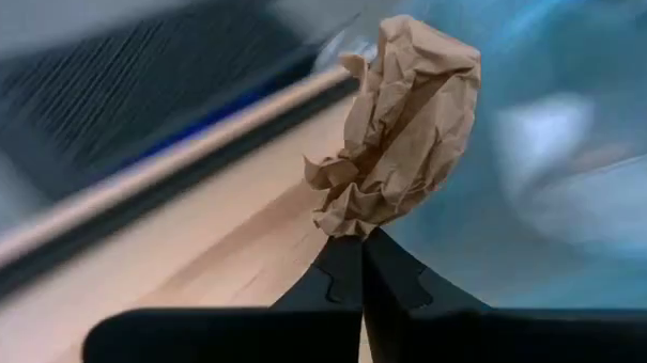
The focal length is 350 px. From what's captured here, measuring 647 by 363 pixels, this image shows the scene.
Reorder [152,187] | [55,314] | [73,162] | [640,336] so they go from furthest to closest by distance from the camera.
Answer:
1. [73,162]
2. [152,187]
3. [55,314]
4. [640,336]

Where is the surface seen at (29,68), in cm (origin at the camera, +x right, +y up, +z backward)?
(-44.0, 16.9, -52.1)

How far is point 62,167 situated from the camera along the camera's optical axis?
0.473 m

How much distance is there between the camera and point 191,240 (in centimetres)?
29.9

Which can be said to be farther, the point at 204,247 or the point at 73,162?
the point at 73,162

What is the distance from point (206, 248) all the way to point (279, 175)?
10.3 cm

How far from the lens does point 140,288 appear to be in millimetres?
269

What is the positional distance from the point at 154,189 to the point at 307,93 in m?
0.199

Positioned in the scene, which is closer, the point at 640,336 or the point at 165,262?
the point at 640,336

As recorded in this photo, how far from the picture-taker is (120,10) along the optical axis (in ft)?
2.087

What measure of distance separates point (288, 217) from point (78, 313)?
178 millimetres

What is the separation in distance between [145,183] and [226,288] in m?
0.114

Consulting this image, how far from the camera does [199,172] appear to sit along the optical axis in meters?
0.324

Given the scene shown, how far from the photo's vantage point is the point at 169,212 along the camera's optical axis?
0.303 meters

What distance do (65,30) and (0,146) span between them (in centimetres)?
23.7

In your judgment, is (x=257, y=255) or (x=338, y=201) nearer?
(x=338, y=201)

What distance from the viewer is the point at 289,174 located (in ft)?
1.191

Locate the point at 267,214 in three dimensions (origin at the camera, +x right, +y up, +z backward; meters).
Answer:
(-0.053, -0.031, -0.334)

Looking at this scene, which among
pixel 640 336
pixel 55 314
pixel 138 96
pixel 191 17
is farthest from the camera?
pixel 191 17

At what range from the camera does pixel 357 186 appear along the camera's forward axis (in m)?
0.103

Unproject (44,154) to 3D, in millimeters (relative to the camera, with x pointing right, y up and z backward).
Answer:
(-380, 37, -474)

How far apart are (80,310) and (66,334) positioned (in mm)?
17

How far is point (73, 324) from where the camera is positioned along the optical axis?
0.245 meters
